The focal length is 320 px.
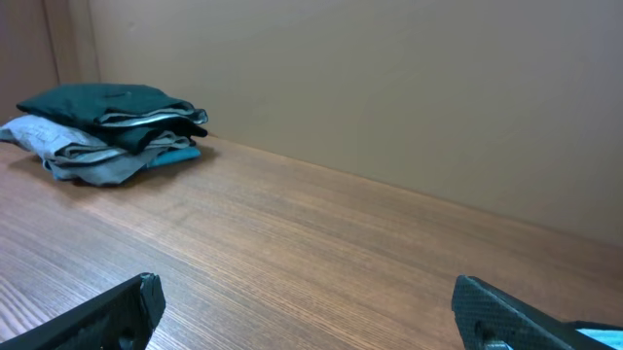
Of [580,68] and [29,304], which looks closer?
[29,304]

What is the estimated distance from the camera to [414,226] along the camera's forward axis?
499 millimetres

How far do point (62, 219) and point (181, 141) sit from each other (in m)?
0.254

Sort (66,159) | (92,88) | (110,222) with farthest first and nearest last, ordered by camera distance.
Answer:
(92,88) → (66,159) → (110,222)

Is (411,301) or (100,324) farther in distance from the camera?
(411,301)

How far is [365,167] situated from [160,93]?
45.7 cm

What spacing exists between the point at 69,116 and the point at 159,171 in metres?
0.163

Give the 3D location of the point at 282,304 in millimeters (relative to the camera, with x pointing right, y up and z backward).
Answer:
(-27, -138, -333)

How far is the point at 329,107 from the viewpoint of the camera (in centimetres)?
63.4

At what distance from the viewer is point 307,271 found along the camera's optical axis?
1.256 feet

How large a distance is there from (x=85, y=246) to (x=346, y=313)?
32.4 centimetres

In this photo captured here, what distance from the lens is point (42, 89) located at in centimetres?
81.8

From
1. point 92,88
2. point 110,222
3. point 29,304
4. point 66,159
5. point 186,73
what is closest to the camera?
point 29,304

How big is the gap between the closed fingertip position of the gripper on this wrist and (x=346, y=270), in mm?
312

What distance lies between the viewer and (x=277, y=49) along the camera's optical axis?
2.102 ft

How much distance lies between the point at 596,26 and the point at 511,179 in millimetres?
238

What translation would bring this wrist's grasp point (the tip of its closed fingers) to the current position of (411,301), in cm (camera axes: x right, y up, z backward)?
(11.6, -10.9, -25.9)

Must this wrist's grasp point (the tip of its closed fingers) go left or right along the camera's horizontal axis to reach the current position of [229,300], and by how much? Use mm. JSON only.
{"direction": "left", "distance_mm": 83}

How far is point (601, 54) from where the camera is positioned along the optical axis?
16.88 inches

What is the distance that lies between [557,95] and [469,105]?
117 millimetres

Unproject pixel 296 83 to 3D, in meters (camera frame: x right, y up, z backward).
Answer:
(-0.025, 0.186, -0.647)

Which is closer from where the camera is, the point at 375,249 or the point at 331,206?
the point at 375,249

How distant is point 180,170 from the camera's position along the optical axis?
0.602 meters

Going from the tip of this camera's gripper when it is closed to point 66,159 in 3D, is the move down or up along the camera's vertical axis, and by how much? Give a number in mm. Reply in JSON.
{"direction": "up", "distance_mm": 56}

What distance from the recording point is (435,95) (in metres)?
0.539

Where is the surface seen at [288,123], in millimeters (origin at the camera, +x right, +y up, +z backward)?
(-43, 109, -689)

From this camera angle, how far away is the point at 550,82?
18.20 inches
